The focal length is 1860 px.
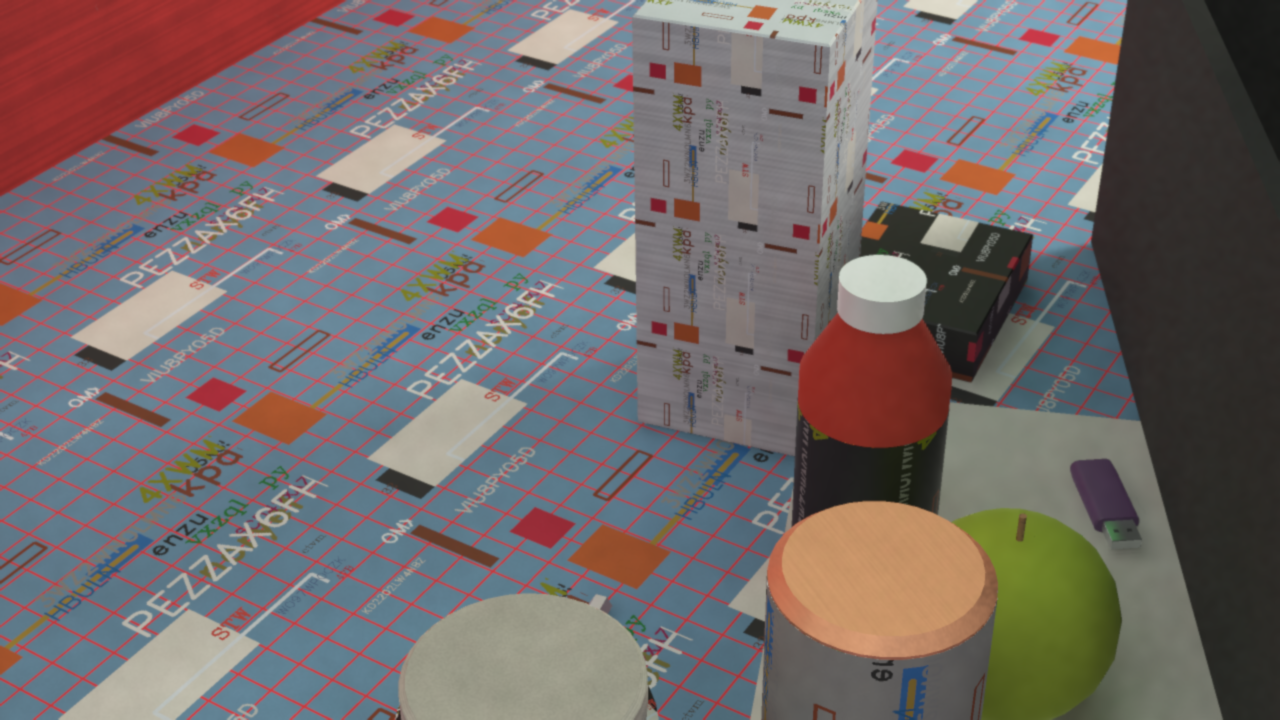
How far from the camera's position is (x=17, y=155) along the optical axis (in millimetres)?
957

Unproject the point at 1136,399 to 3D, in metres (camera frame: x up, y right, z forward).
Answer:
(-0.017, 0.213, 0.796)

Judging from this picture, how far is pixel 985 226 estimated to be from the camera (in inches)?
34.24

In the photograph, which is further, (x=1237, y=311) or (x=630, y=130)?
(x=630, y=130)

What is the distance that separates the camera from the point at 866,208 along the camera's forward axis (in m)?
0.936

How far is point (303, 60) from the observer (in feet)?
3.545

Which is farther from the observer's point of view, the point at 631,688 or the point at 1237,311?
the point at 1237,311

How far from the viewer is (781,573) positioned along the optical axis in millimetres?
530

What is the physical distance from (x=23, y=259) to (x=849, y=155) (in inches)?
16.67

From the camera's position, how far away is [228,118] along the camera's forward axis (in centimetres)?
102.3

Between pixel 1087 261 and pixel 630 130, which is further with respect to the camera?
pixel 630 130

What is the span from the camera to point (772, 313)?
73.3cm

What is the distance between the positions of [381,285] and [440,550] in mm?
196

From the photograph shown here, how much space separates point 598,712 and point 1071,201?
0.519 m

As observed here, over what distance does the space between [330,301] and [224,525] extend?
0.534 ft

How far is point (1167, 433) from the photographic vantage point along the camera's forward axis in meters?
0.738

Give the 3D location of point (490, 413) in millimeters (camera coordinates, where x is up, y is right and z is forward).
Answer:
(-23, -64, 799)

